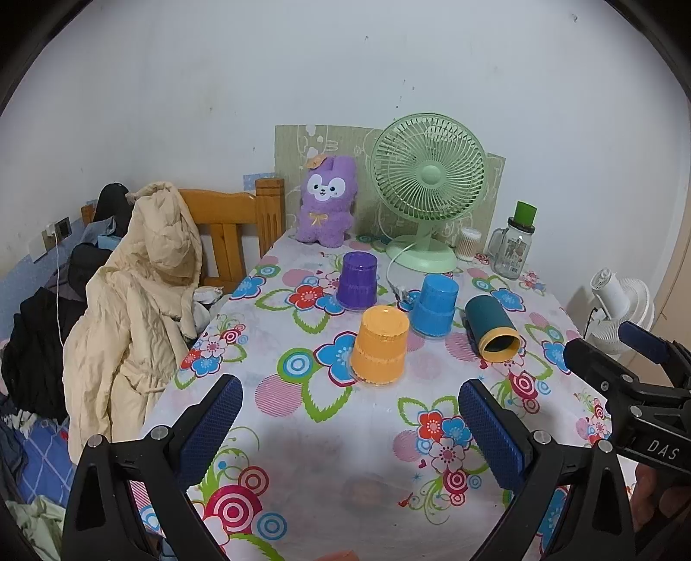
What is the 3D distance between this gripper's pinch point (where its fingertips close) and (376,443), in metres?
0.16

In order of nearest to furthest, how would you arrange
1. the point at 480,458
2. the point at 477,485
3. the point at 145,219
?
the point at 477,485
the point at 480,458
the point at 145,219

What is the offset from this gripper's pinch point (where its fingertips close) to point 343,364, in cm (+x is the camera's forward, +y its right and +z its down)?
(20.2, -0.6, 4.6)

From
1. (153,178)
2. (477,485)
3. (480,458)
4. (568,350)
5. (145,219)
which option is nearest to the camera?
(568,350)

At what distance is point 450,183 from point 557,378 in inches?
14.82

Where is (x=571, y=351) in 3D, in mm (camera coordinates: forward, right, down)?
(111, 129, 29)

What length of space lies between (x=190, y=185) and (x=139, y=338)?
0.53 m

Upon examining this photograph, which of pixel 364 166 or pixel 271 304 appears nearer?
pixel 271 304

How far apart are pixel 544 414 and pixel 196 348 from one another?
0.49m

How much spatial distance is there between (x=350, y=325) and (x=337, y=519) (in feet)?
0.89

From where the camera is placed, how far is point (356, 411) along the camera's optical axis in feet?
0.91

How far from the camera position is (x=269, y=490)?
0.19 m

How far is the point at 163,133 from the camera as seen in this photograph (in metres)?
0.54

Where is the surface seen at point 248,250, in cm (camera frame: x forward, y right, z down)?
(75.8, -30.5, -15.3)

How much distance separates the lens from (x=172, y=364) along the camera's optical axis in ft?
1.24

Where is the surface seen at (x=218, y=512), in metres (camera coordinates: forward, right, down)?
(0.163, -0.119, 0.194)

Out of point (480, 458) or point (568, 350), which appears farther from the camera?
point (480, 458)

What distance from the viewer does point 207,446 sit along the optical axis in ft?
0.24

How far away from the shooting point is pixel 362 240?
672mm

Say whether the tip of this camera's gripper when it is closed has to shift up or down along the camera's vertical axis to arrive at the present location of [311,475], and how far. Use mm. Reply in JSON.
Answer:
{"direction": "down", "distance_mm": 132}

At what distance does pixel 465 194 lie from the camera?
42.2cm

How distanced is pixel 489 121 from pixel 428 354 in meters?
0.59

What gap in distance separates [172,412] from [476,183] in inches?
22.86

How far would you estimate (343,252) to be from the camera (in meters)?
0.60

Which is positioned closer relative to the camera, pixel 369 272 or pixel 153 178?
pixel 369 272

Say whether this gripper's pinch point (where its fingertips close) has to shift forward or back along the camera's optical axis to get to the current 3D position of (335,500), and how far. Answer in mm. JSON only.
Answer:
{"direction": "forward", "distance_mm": 62}

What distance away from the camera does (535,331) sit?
1.342ft
